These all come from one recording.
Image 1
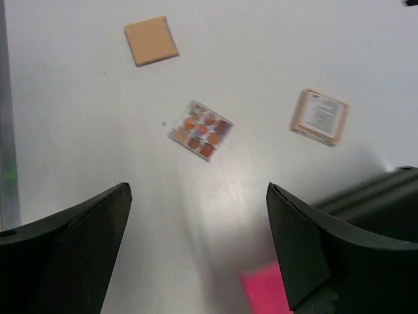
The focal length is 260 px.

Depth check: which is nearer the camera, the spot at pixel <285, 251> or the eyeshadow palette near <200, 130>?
The spot at pixel <285, 251>
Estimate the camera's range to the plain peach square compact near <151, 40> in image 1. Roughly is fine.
389 millimetres
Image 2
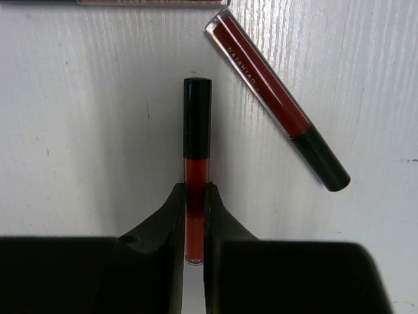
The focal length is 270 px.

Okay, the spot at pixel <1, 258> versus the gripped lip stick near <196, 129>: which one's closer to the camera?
The spot at pixel <1, 258>
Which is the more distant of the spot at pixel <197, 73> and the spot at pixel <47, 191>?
The spot at pixel <47, 191>
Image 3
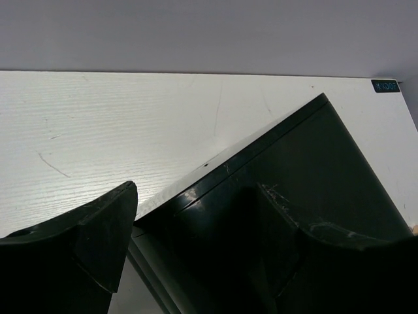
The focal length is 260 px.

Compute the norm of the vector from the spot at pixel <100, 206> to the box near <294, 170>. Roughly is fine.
120 millimetres
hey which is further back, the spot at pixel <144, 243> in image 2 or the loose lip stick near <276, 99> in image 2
The loose lip stick near <276, 99> in image 2
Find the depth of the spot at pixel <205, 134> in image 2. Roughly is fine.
126 millimetres
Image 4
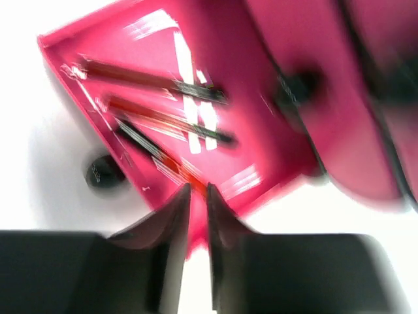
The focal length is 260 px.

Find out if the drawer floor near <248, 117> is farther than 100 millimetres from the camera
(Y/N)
Y
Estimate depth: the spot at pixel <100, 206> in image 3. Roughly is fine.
103 millimetres
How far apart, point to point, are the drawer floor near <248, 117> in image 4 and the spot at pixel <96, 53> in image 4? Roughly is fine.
123 millimetres
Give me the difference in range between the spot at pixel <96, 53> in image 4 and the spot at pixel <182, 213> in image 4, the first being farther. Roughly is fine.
70 millimetres
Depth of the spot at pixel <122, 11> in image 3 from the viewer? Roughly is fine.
239 millimetres
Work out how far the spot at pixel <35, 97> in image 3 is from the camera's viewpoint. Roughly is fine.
285 millimetres
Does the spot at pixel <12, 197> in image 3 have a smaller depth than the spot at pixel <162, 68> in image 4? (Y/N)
N
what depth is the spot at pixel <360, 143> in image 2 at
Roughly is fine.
137 millimetres
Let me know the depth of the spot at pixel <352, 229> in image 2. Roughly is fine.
155 millimetres
